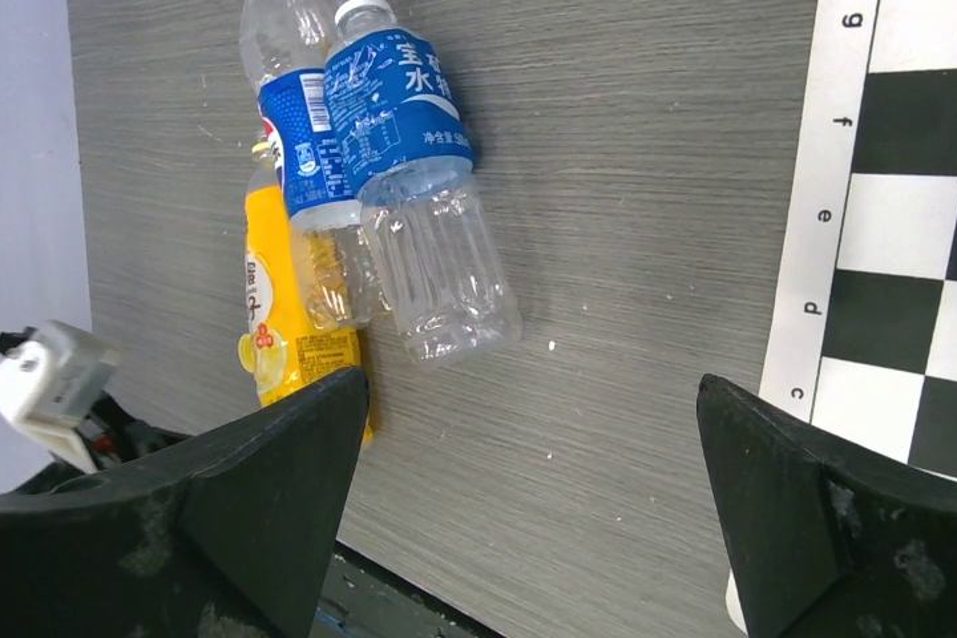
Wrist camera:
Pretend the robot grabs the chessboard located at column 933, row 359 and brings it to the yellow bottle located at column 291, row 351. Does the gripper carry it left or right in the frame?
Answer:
left
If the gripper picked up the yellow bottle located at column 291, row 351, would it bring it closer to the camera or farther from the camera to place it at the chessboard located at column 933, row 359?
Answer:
closer
